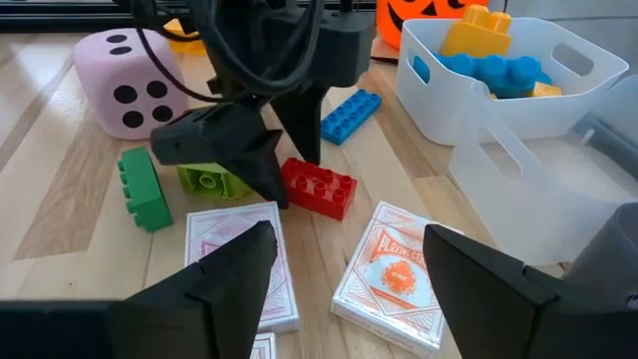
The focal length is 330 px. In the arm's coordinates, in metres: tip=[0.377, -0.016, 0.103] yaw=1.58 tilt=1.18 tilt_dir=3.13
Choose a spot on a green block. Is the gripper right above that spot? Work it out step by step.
Green block: at (147, 207)
Going straight down, the gripper lands at: (327, 358)
Offset right in the image ≈ -0.128 m
Offset up in the image ≈ 0.086 m
Image right, in the arm's axes = (cos(yaw), sin(yaw)) = (cos(1.58), sin(1.58)) = (-0.009, 1.000)
Image up, in the arm's axes = (-sin(yaw), cos(yaw)) = (-1.000, -0.009)
Move = offset right × image right + offset up × image up = -0.128 × (-0.009, 1.000) + 0.086 × (-1.000, -0.009) = (-0.085, -0.129) m
Target = tip + move = (0.377, -0.016) + (-0.085, -0.129) = (0.292, -0.145) m
Length of the move = √((-0.085)² + (-0.129)²) = 0.154 m
Lined up (within 0.02 m)? 0.154 ≥ 0.02, so no
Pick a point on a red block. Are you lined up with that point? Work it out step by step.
Red block: at (320, 188)
Going straight down, the gripper lands at: (327, 358)
Offset right in the image ≈ -0.006 m
Offset up in the image ≈ 0.113 m
Image right, in the arm's axes = (cos(yaw), sin(yaw)) = (cos(1.58), sin(1.58)) = (-0.009, 1.000)
Image up, in the arm's axes = (-sin(yaw), cos(yaw)) = (-1.000, -0.009)
Move = offset right × image right + offset up × image up = -0.006 × (-0.009, 1.000) + 0.113 × (-1.000, -0.009) = (-0.113, -0.007) m
Target = tip + move = (0.377, -0.016) + (-0.113, -0.007) = (0.264, -0.023) m
Length of the move = √((-0.113)² + (-0.007)²) = 0.113 m
Lined up (within 0.02 m)? 0.113 ≥ 0.02, so no
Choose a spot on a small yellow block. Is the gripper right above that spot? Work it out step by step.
Small yellow block: at (477, 38)
Going straight down, the gripper lands at: (327, 358)
Offset right in the image ≈ 0.165 m
Offset up in the image ≈ 0.299 m
Image right, in the arm's axes = (cos(yaw), sin(yaw)) = (cos(1.58), sin(1.58)) = (-0.009, 1.000)
Image up, in the arm's axes = (-sin(yaw), cos(yaw)) = (-1.000, -0.009)
Move = offset right × image right + offset up × image up = 0.165 × (-0.009, 1.000) + 0.299 × (-1.000, -0.009) = (-0.300, 0.162) m
Target = tip + move = (0.377, -0.016) + (-0.300, 0.162) = (0.077, 0.146) m
Length of the move = √((-0.300)² + 0.162²) = 0.341 m
Lined up (within 0.02 m)? 0.341 ≥ 0.02, so no
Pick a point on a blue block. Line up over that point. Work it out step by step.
Blue block: at (342, 123)
Going straight down, the gripper lands at: (327, 358)
Offset right in the image ≈ 0.018 m
Offset up in the image ≈ 0.218 m
Image right, in the arm's axes = (cos(yaw), sin(yaw)) = (cos(1.58), sin(1.58)) = (-0.009, 1.000)
Image up, in the arm's axes = (-sin(yaw), cos(yaw)) = (-1.000, -0.009)
Move = offset right × image right + offset up × image up = 0.018 × (-0.009, 1.000) + 0.218 × (-1.000, -0.009) = (-0.218, 0.016) m
Target = tip + move = (0.377, -0.016) + (-0.218, 0.016) = (0.159, 0.000) m
Length of the move = √((-0.218)² + 0.016²) = 0.219 m
Already lined up (within 0.02 m)? 0.219 ≥ 0.02, so no
